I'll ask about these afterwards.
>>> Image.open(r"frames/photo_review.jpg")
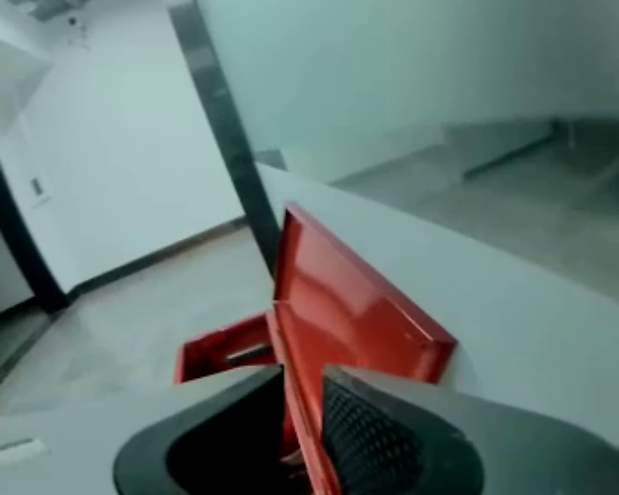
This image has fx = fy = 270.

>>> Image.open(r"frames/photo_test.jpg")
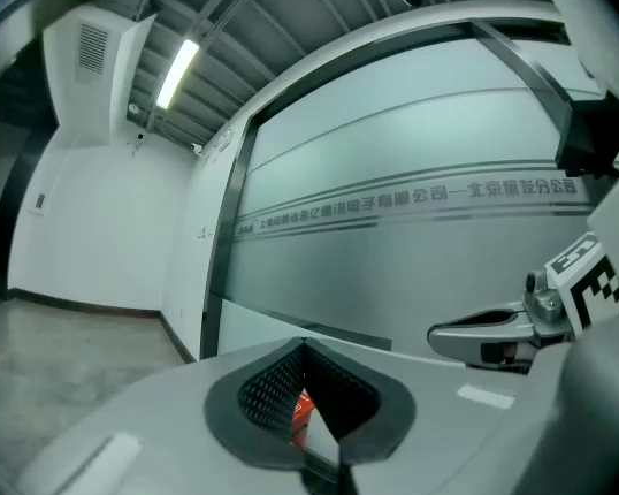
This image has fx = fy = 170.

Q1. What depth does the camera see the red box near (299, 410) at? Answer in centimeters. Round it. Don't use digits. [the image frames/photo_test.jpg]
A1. forty-one centimetres

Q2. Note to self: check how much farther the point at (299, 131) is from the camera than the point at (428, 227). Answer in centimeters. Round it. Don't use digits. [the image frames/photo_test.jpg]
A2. fifty-three centimetres

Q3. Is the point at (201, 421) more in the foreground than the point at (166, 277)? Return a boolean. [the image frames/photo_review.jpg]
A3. true

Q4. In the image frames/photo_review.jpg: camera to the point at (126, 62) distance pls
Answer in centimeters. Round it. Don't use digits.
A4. two hundred twenty-three centimetres

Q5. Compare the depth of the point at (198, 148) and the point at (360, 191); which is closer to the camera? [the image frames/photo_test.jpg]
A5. the point at (360, 191)

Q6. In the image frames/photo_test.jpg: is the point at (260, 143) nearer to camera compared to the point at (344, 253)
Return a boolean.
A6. false

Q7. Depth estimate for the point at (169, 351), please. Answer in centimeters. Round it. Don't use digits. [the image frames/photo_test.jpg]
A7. one hundred forty-six centimetres

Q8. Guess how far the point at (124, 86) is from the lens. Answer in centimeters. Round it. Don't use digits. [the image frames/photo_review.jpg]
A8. two hundred thirty-two centimetres

